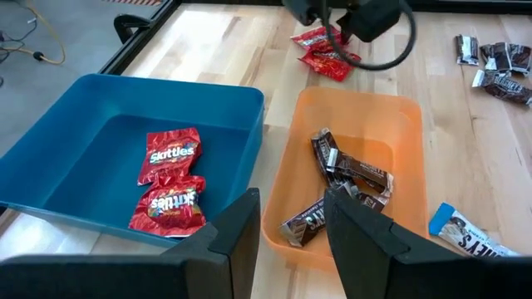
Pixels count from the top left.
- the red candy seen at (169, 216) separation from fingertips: 0.211 metres
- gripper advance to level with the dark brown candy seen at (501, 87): 0.269 metres
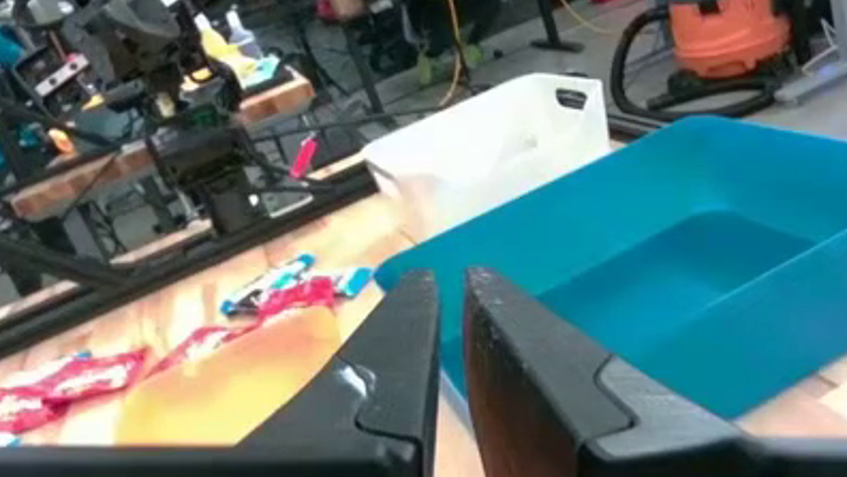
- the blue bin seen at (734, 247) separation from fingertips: 0.363 metres
